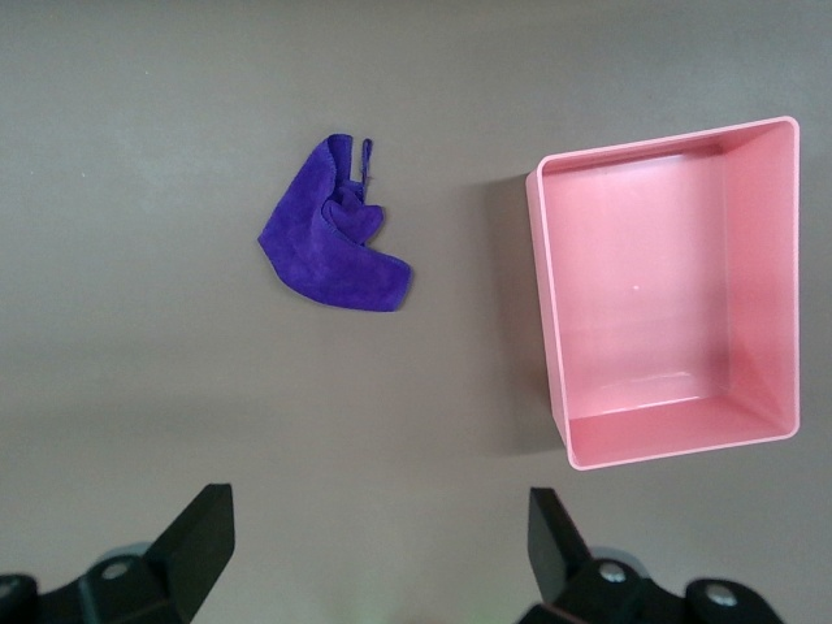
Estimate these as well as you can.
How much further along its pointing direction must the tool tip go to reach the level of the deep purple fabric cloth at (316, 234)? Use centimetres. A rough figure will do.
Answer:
38 cm
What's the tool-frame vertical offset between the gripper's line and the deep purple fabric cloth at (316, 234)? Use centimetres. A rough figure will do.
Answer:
up: 10 cm
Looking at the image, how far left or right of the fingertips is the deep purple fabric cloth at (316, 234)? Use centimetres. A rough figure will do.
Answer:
left: 9 cm
